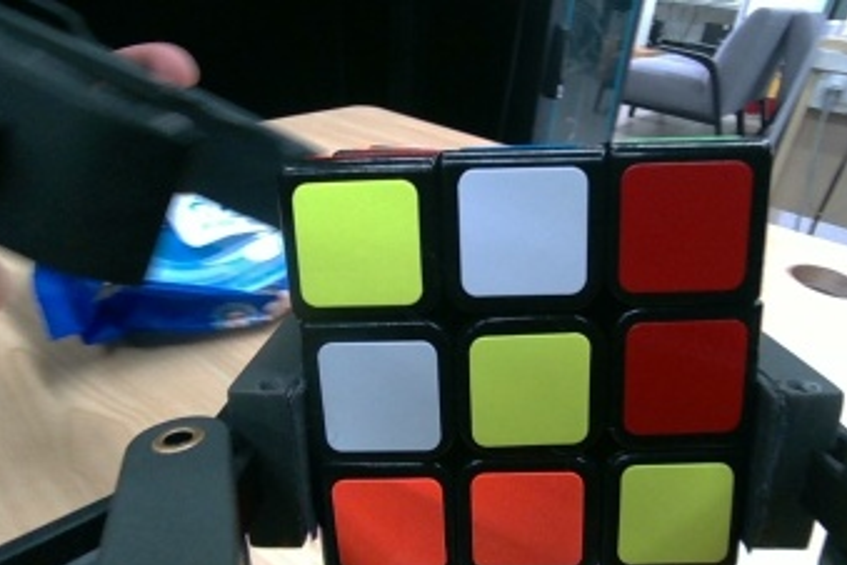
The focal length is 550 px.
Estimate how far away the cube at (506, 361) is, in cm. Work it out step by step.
Physical size ≈ 5.6 cm
Opposite edges: (303, 368), (755, 353)
Size in the image = √((755 − 303)² + (368 − 353)²) = 452 px
Depth = focal length × physical size ÷ size in the image = 550 × 5.6 ÷ 452 = 6.8 cm
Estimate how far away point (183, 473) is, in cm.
5.6
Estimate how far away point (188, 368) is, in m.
0.247
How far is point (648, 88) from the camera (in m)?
3.143
